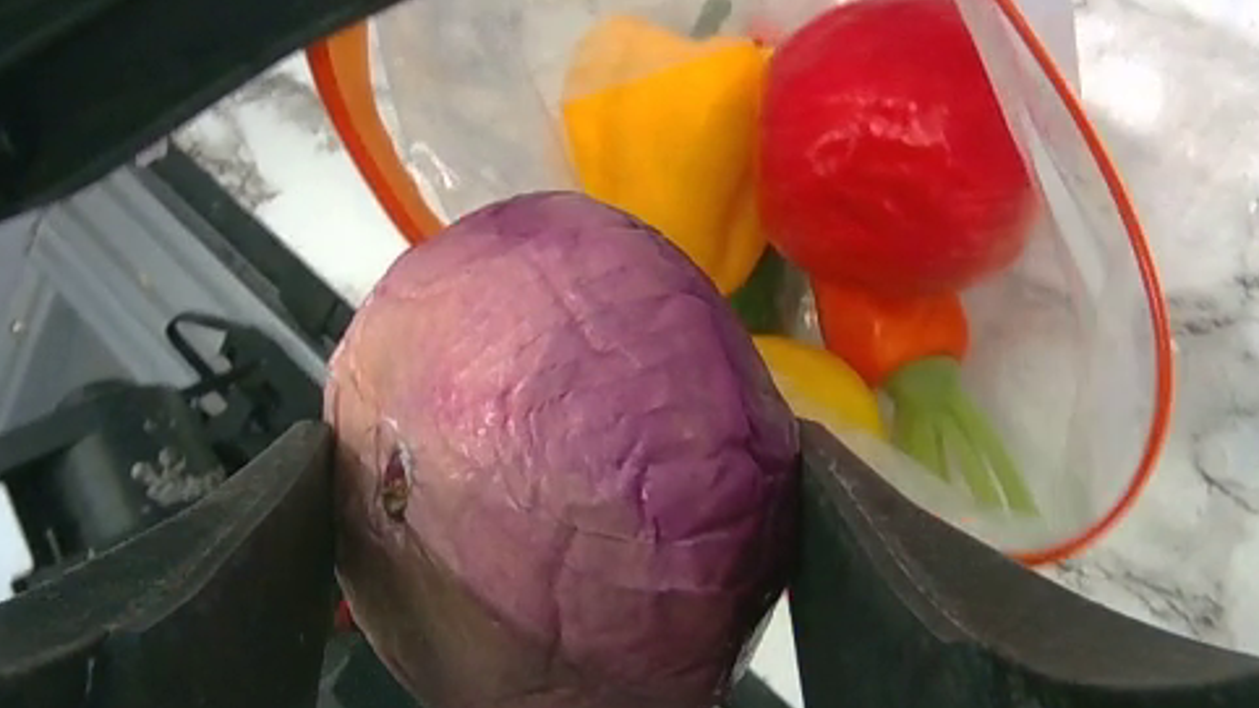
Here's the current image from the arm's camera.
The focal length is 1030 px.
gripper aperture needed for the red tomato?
approx. 0.060m
